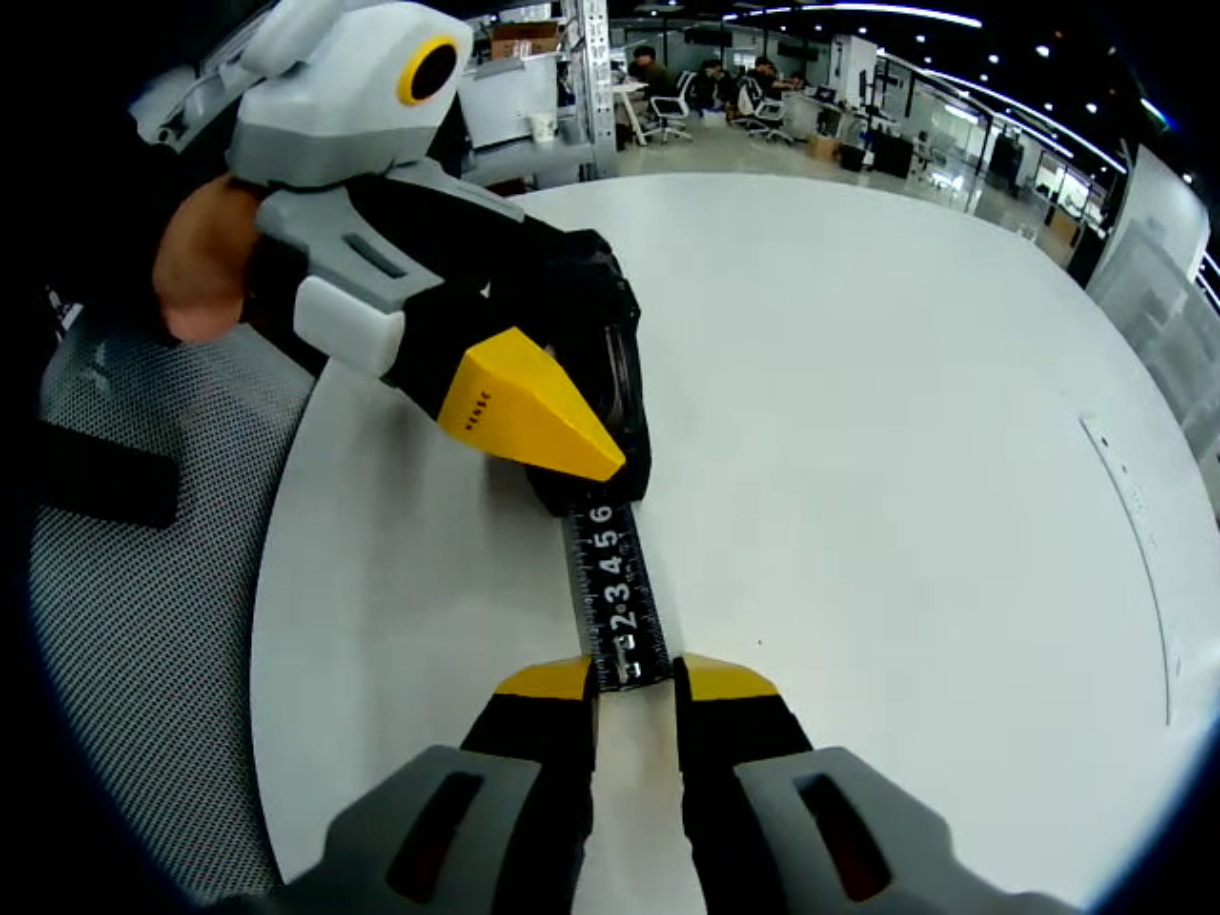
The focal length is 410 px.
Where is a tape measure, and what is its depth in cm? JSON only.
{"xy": [612, 591], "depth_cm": 12.0}
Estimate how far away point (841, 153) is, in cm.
269.5
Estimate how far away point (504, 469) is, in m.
0.17
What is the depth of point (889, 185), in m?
2.58
